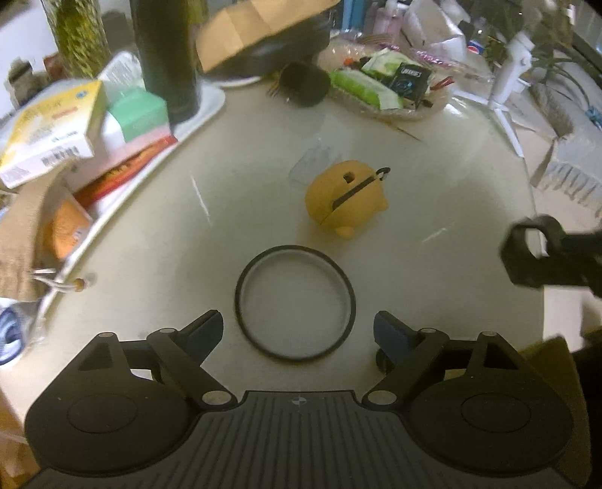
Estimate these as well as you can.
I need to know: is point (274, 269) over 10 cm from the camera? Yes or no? yes
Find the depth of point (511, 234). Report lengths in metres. about 0.135 m
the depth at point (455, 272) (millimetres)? about 228 mm
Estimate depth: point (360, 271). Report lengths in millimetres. about 223 mm
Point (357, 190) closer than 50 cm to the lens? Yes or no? yes
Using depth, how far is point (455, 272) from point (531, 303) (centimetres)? about 11.0 cm
